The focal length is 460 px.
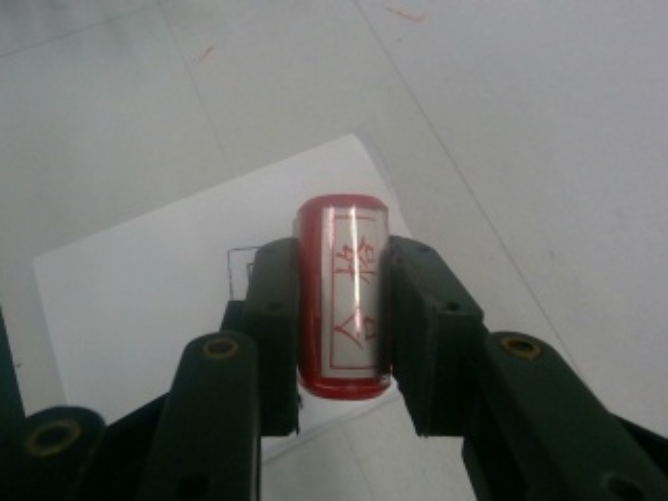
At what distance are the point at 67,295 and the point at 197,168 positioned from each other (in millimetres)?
75

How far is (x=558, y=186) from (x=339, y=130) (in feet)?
0.324

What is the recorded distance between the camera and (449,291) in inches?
3.25

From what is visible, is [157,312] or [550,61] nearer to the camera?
[157,312]

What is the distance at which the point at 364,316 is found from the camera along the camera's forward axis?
3.74 inches

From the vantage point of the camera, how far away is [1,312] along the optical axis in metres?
0.173

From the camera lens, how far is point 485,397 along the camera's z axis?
0.071 meters

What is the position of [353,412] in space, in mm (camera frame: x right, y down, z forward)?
(7, 60, 169)

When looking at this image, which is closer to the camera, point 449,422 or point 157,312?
point 449,422

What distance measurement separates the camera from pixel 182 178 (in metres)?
0.194

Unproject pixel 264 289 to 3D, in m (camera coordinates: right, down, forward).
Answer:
(-0.013, 0.007, 0.084)

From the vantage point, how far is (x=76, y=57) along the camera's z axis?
21.0 centimetres

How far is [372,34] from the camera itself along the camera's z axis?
0.224m

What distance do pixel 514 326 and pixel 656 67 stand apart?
0.495 feet

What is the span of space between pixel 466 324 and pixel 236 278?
0.121 m

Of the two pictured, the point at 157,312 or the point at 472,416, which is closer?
the point at 472,416

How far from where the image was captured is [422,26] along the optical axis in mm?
228

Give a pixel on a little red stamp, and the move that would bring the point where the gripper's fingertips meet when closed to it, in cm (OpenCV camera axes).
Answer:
(343,299), offset (0.1, 0.4, -1.8)
